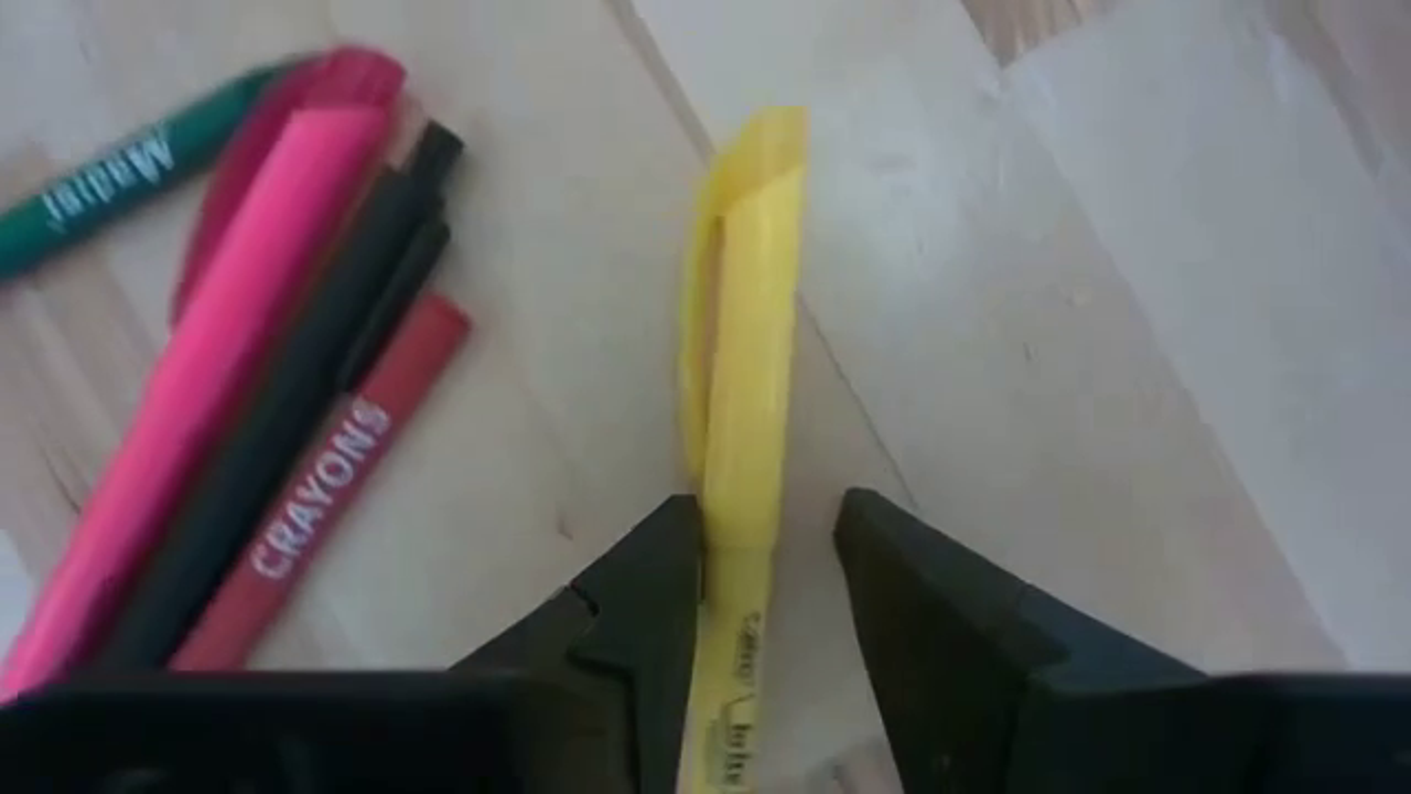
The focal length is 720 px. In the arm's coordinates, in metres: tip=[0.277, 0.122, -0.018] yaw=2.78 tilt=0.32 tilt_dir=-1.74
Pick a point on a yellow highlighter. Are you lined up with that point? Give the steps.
Yellow highlighter: pixel (739, 331)
Where the gripper would land: (776, 522)
Gap right in the image ≈ -0.006 m
Gap up in the image ≈ 0.029 m
Image right, in the arm's axes = (cos(yaw), sin(yaw)) = (cos(2.78), sin(2.78)) = (-0.935, 0.354)
Image up, in the arm's axes = (-sin(yaw), cos(yaw)) = (-0.354, -0.935)
Move = gap right * image right + gap up * image up = -0.006 * (-0.935, 0.354) + 0.029 * (-0.354, -0.935) = (-0.005, -0.029) m
Goal = tip + move = (0.277, 0.122) + (-0.005, -0.029) = (0.272, 0.093) m
Length of the move = sqrt((-0.005)^2 + (-0.029)^2) = 0.029 m
Lined up (within 0.02 m)? 0.029 >= 0.02, so no
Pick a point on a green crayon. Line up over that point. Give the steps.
Green crayon: pixel (100, 188)
Where the gripper would land: (776, 522)
Gap right in the image ≈ -0.105 m
Gap up in the image ≈ 0.052 m
Image right, in the arm's axes = (cos(yaw), sin(yaw)) = (cos(2.78), sin(2.78)) = (-0.935, 0.354)
Image up, in the arm's axes = (-sin(yaw), cos(yaw)) = (-0.354, -0.935)
Move = gap right * image right + gap up * image up = -0.105 * (-0.935, 0.354) + 0.052 * (-0.354, -0.935) = (0.080, -0.086) m
Goal = tip + move = (0.277, 0.122) + (0.080, -0.086) = (0.357, 0.036) m
Length of the move = sqrt(0.080^2 + (-0.086)^2) = 0.117 m
Already lined up (within 0.02 m)? 0.117 >= 0.02, so no
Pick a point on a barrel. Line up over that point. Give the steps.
Barrel: pixel (728, 563)
Where the gripper would land: (776, 522)
Gap right in the image ≈ -0.007 m
Gap up in the image ≈ -0.005 m
Image right, in the arm's axes = (cos(yaw), sin(yaw)) = (cos(2.78), sin(2.78)) = (-0.935, 0.354)
Image up, in the arm's axes = (-sin(yaw), cos(yaw)) = (-0.354, -0.935)
Move = gap right * image right + gap up * image up = -0.007 * (-0.935, 0.354) + (-0.005) * (-0.354, -0.935) = (0.008, 0.002) m
Goal = tip + move = (0.277, 0.122) + (0.008, 0.002) = (0.285, 0.124) m
Length of the move = sqrt(0.008^2 + 0.002^2) = 0.008 m
Already lined up (within 0.02 m)? 0.008 < 0.02, so yes
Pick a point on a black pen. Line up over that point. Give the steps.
Black pen: pixel (331, 376)
Where the gripper would land: (776, 522)
Gap right in the image ≈ -0.068 m
Gap up in the image ≈ 0.022 m
Image right, in the arm's axes = (cos(yaw), sin(yaw)) = (cos(2.78), sin(2.78)) = (-0.935, 0.354)
Image up, in the arm's axes = (-sin(yaw), cos(yaw)) = (-0.354, -0.935)
Move = gap right * image right + gap up * image up = -0.068 * (-0.935, 0.354) + 0.022 * (-0.354, -0.935) = (0.056, -0.045) m
Goal = tip + move = (0.277, 0.122) + (0.056, -0.045) = (0.333, 0.077) m
Length of the move = sqrt(0.056^2 + (-0.045)^2) = 0.072 m
Already lined up (within 0.02 m)? 0.072 >= 0.02, so no
